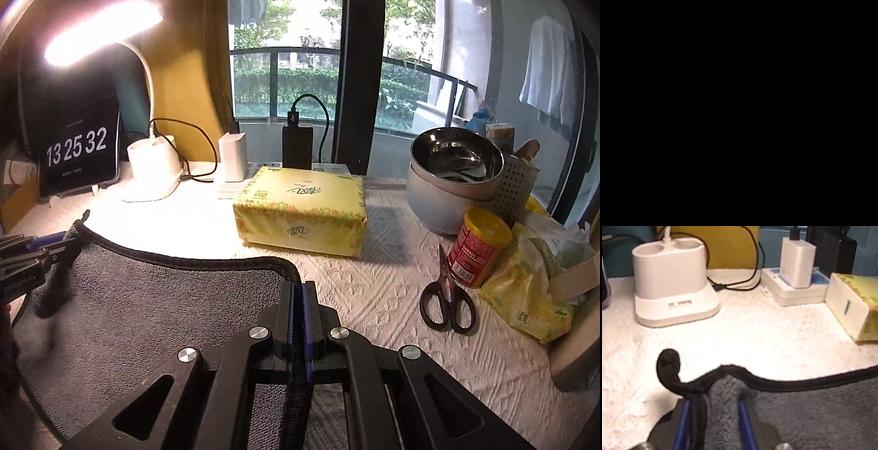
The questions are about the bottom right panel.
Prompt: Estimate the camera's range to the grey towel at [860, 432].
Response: 5.7 inches

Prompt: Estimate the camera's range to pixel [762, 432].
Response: 3.5 inches

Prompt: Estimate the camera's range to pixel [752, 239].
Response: 11.5 inches

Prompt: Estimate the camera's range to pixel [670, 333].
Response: 9.1 inches

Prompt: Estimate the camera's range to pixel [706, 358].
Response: 8.2 inches

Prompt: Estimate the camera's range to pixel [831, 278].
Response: 11.0 inches

